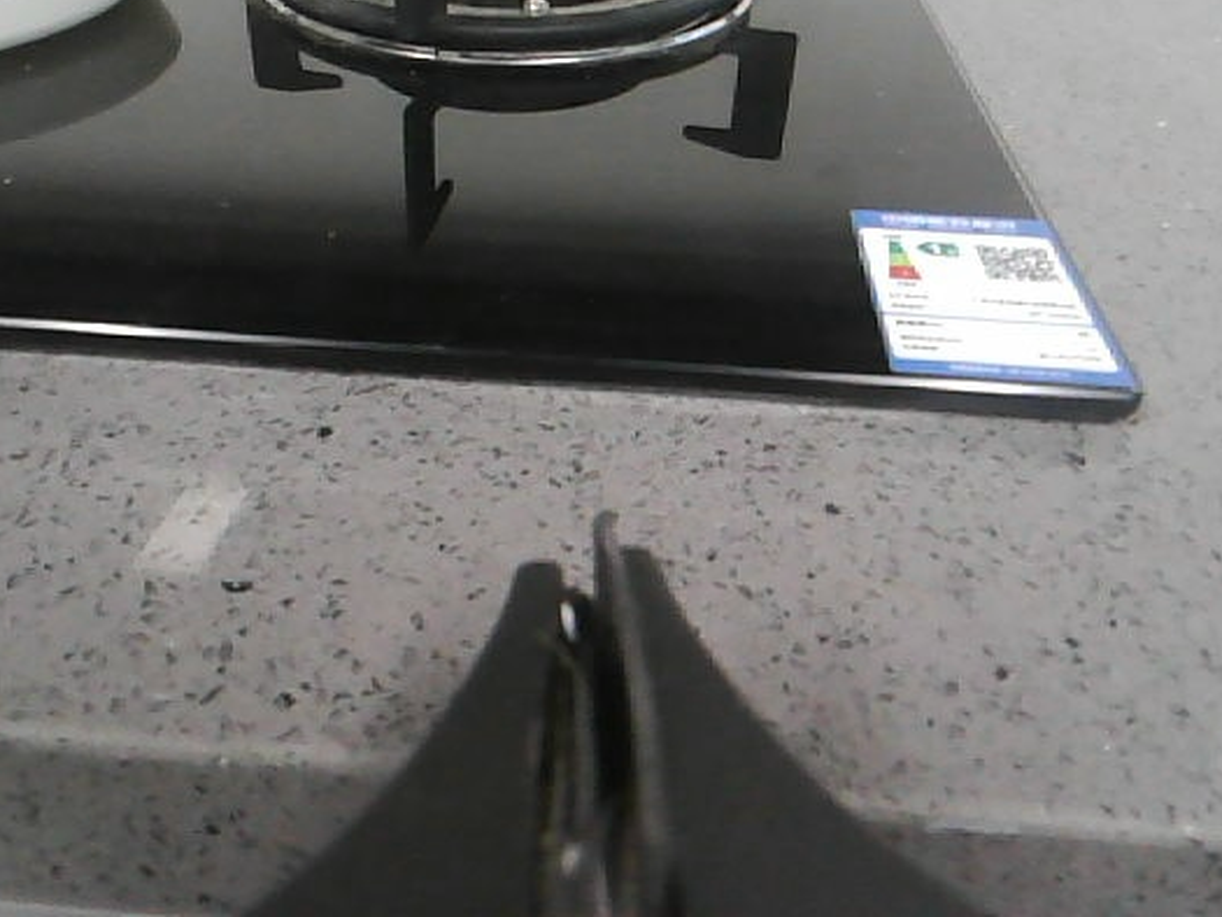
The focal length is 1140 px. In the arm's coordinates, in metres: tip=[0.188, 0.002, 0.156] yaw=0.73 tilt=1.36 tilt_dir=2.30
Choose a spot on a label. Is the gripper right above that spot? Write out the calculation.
Label: pixel (983, 289)
Going straight down, the gripper lands at: (596, 892)
Error right in the image ≈ 0.085 m
Error up in the image ≈ 0.132 m
Image right, in the arm's axes = (cos(yaw), sin(yaw)) = (cos(0.73), sin(0.73)) = (0.745, 0.667)
Image up, in the arm's axes = (-sin(yaw), cos(yaw)) = (-0.667, 0.745)
Move = error right × image right + error up × image up = 0.085 × (0.745, 0.667) + 0.132 × (-0.667, 0.745) = (-0.025, 0.155) m
Target = tip + move = (0.188, 0.002) + (-0.025, 0.155) = (0.163, 0.157) m
Length of the move = √((-0.025)² + 0.155²) = 0.157 m
Lined up (within 0.02 m)? 0.157 ≥ 0.02, so no
